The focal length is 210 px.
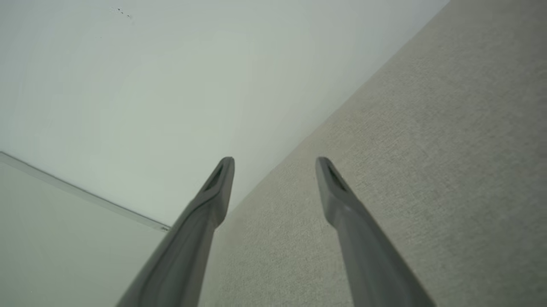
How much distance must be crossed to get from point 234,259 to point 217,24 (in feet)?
1.732

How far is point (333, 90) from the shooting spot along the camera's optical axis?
1.845 ft

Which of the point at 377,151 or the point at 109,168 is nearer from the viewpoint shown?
the point at 377,151

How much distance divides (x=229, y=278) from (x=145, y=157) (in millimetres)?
564

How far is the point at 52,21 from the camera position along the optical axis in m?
0.494

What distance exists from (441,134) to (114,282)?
1.025 meters

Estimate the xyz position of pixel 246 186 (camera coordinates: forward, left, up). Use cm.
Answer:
(78.7, 9.8, -13.7)

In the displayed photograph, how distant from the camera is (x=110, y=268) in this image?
0.736 m

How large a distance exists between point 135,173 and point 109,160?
0.099 meters

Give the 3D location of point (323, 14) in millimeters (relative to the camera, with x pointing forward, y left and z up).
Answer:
(469, -117, 310)

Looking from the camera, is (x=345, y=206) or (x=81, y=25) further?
(x=81, y=25)

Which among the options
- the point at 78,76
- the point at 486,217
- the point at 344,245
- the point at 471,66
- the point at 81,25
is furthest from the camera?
the point at 78,76

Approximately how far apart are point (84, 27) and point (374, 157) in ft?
2.386

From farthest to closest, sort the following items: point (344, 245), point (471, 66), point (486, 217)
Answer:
point (471, 66) > point (486, 217) > point (344, 245)

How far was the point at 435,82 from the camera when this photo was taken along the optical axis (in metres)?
0.235

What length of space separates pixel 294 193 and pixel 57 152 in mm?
932

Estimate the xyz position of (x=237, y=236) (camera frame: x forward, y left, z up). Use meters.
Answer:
(0.450, 0.075, -0.187)

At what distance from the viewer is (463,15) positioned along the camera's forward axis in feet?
0.867

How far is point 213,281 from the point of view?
426mm

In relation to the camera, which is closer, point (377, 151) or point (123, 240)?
point (377, 151)

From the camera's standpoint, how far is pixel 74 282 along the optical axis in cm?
65.2

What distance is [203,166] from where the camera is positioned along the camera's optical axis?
29.35 inches

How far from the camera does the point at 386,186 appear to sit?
8.37 inches
